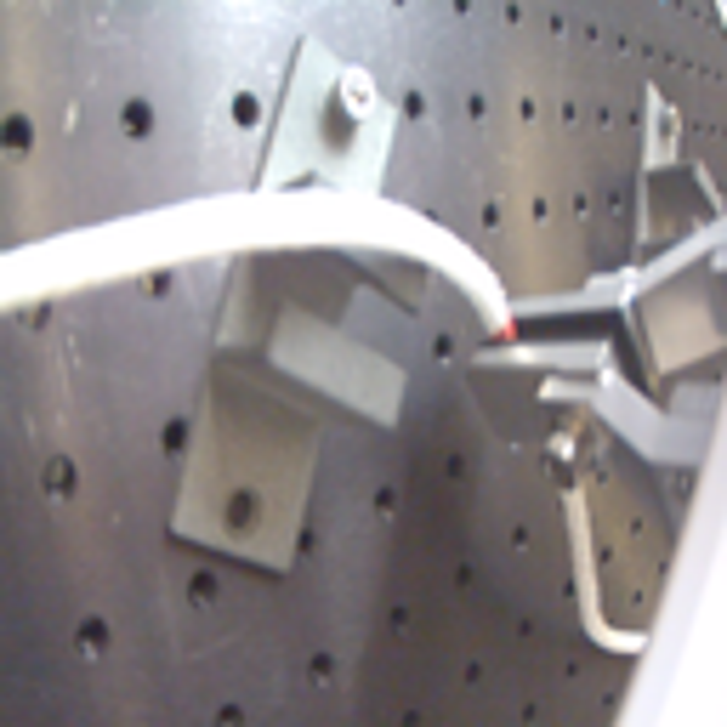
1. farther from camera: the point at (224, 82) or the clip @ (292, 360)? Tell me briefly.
The more distant is the point at (224, 82).
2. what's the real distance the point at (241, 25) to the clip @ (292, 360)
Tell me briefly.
They're about 6 cm apart.
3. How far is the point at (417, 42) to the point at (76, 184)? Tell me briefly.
9 cm
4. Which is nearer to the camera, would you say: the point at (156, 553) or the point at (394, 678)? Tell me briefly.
That's the point at (156, 553).
